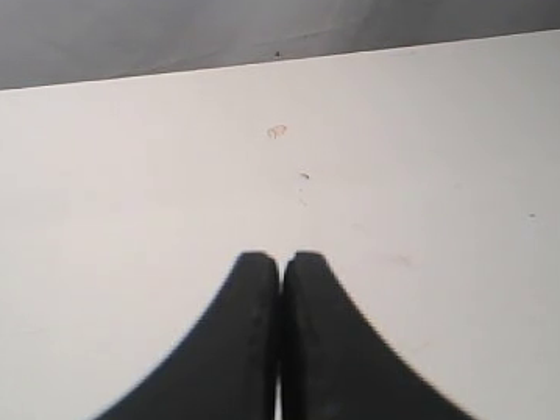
Need depth of the spot at 478,85 from the camera. A rough figure will do.
642 mm
Identify the one closer to the camera: the spot at 382,130 or the spot at 342,327.
the spot at 342,327
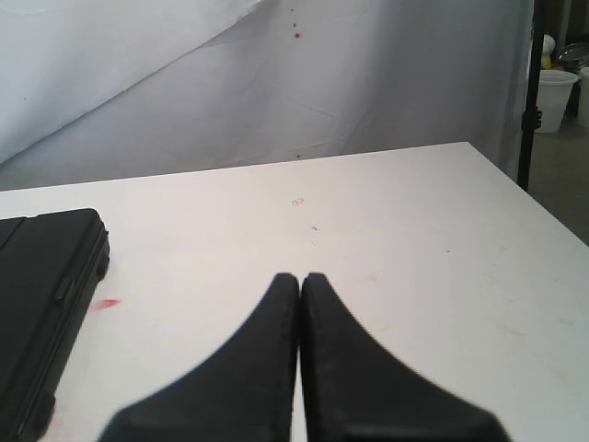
Need depth of the spot at 17,270 from the camera. A rough figure will do.
401 mm
Identify the one closer to the camera: the spot at 338,352 or the spot at 325,134.
the spot at 338,352
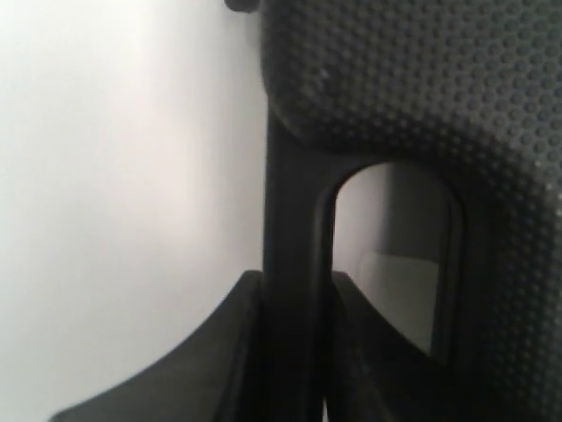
Need depth of the spot at 21,153 from the camera. A rough figure will do.
144 mm
Identify the one closer to the camera: the spot at 369,334 or the spot at 77,188.
the spot at 369,334
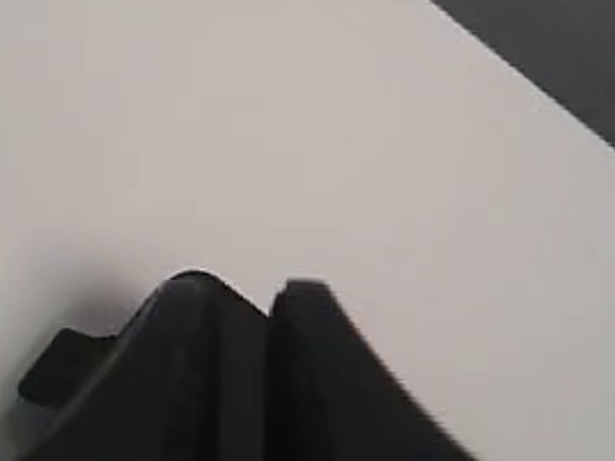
Need depth of the spot at 345,391 from the camera. A rough figure will do.
94 mm
Identify the one closer to the camera: the spot at 372,391 or the spot at 462,400.
the spot at 372,391
